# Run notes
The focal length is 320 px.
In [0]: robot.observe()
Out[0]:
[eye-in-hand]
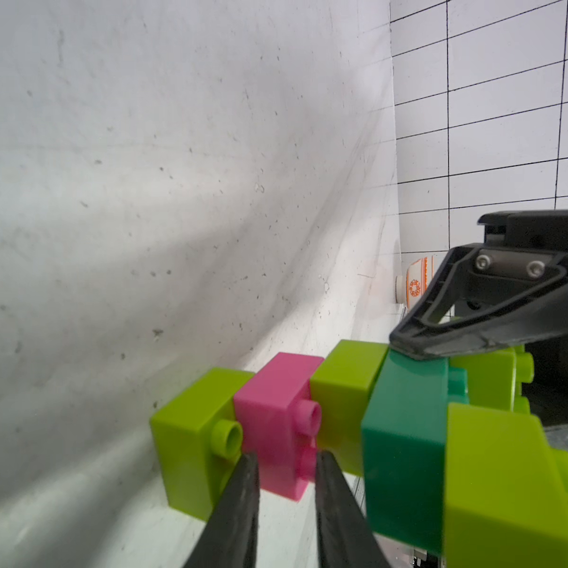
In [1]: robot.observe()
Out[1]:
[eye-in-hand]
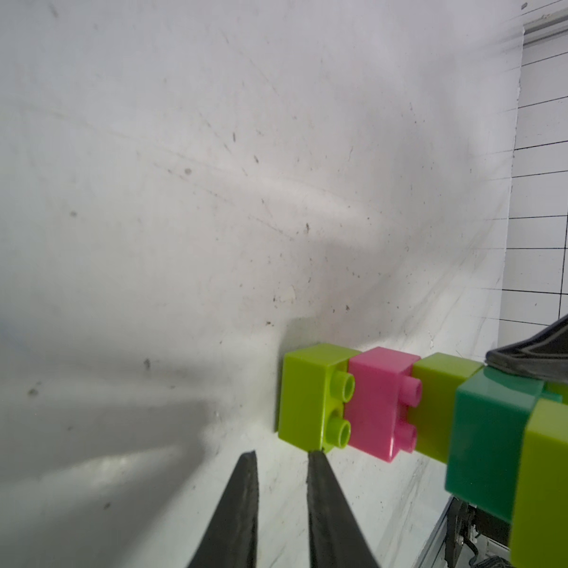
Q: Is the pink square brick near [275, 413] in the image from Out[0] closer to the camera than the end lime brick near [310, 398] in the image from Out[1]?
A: Yes.
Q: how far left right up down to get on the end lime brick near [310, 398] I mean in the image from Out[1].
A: Right 15 mm, up 4 mm.
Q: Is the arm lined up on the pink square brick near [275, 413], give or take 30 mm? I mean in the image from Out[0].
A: Yes.
